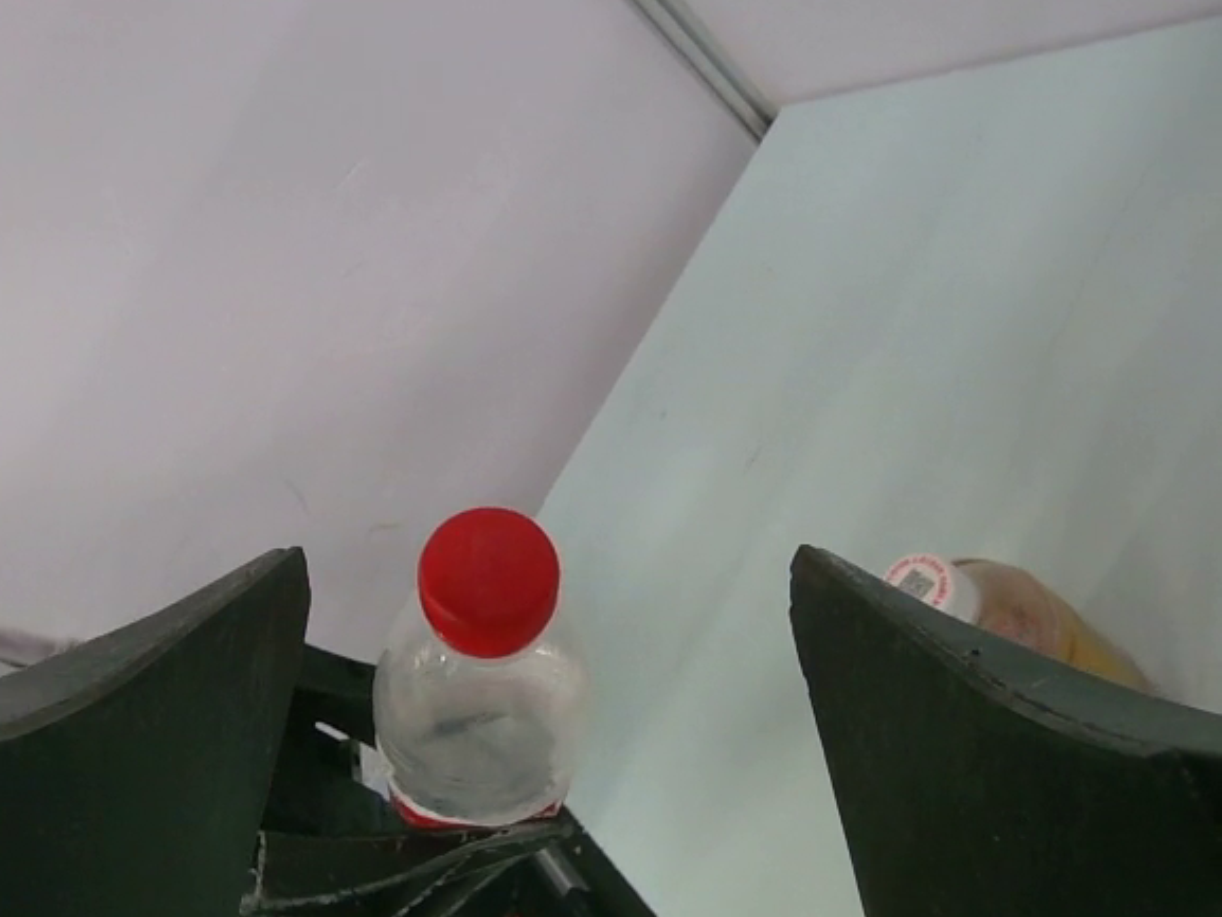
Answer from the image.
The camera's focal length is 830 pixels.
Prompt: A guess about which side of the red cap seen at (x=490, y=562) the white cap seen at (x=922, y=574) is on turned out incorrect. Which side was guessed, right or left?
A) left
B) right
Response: A)

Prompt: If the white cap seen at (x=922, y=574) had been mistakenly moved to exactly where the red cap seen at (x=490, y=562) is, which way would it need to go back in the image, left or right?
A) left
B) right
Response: B)

